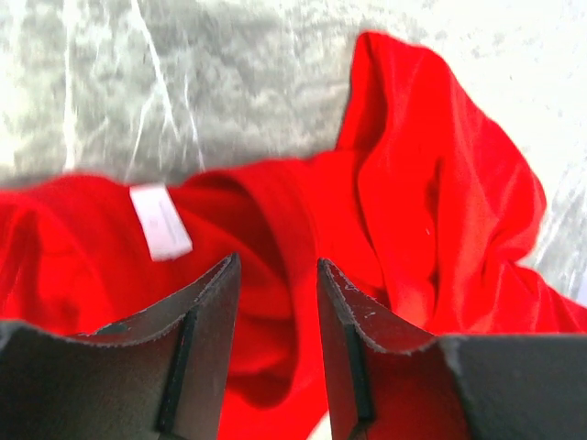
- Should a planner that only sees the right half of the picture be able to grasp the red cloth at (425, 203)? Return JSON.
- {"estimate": "yes"}
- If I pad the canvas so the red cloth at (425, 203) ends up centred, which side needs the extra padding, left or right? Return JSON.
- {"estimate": "right"}
